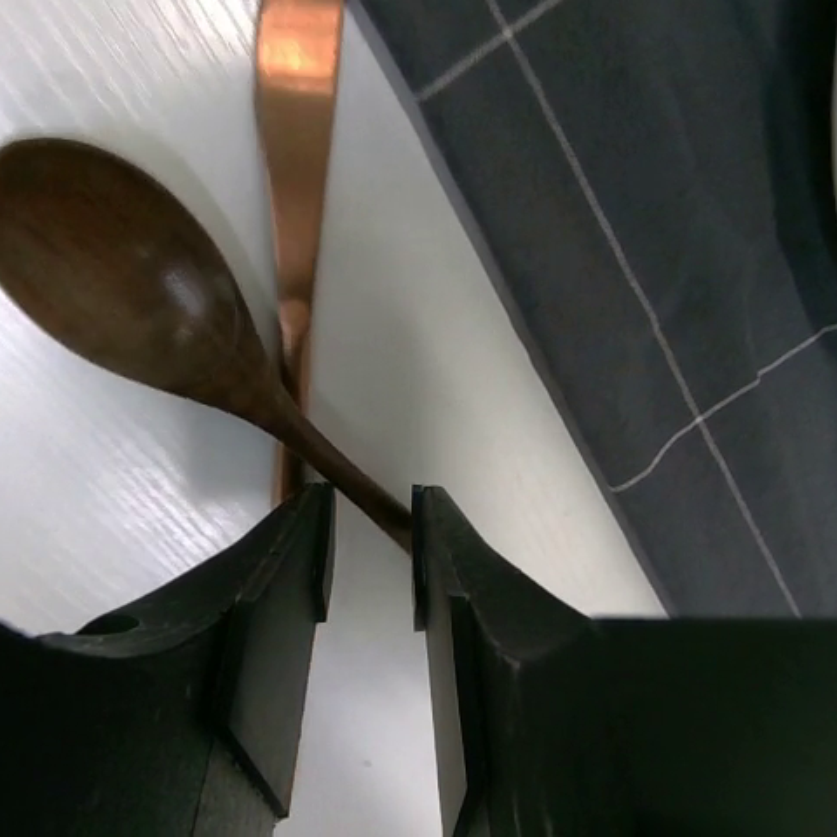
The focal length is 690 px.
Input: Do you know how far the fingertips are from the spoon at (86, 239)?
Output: About 0.076 m
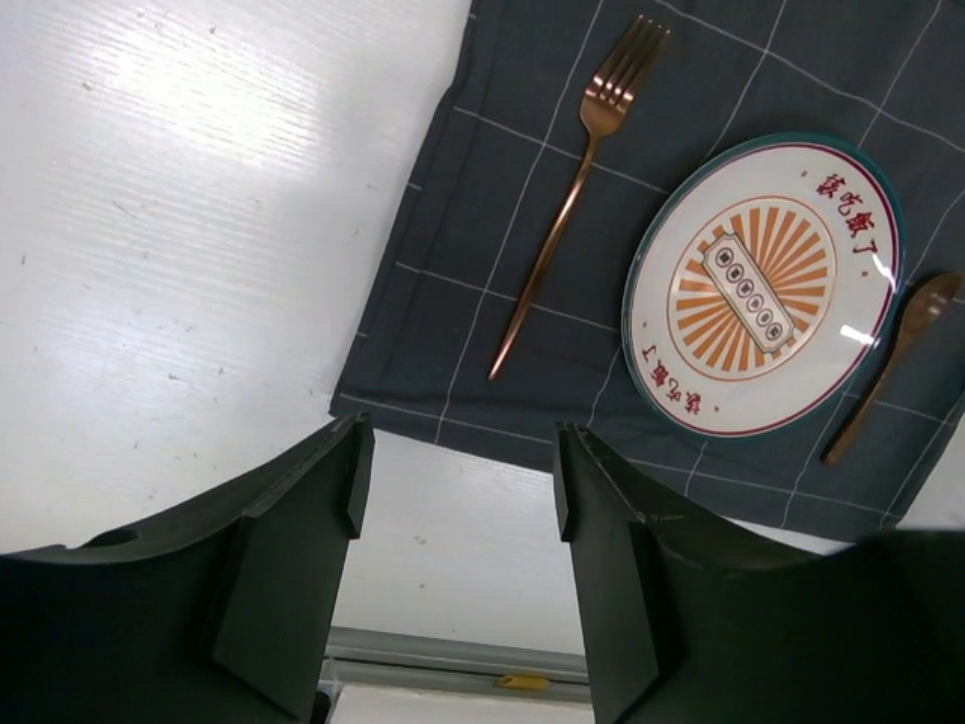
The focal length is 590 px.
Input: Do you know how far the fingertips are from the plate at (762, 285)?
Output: About 0.314 m
